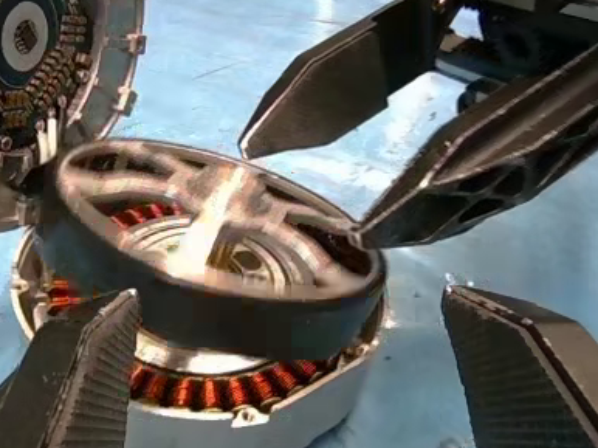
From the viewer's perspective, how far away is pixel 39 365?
7.2 centimetres

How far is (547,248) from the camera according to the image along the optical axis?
0.835 ft

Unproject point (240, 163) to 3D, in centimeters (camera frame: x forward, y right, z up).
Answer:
(17.6, -1.7, 1.7)

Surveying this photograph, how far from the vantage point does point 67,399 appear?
6.8 cm

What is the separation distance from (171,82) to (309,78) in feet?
0.594

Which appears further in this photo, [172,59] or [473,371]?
[172,59]

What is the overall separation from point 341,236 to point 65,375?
3.93 inches

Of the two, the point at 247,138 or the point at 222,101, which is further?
the point at 222,101

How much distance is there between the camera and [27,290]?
0.454 feet

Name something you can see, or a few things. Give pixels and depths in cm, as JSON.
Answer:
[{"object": "motor housing", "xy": [209, 410], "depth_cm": 12.4}]

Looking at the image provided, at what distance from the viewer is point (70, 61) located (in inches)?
6.18

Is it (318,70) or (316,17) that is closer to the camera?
(318,70)

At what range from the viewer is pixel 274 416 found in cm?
12.6

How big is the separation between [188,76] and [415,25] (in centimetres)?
18.4

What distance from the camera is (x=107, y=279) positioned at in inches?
4.87

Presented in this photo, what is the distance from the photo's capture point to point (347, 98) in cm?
17.3

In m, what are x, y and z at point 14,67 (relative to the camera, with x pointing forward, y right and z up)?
(0.139, -0.067, 0.037)

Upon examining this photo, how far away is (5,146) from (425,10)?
0.396ft
